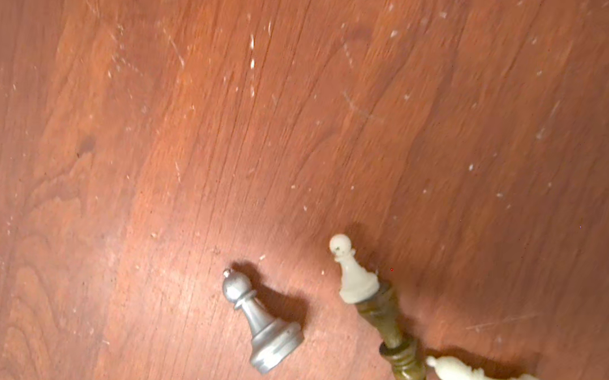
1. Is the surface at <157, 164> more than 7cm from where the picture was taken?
Yes.
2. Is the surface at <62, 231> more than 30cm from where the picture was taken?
No.
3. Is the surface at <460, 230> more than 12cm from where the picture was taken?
Yes.
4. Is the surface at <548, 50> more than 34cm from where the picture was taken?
No.
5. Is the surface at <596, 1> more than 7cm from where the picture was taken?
Yes.
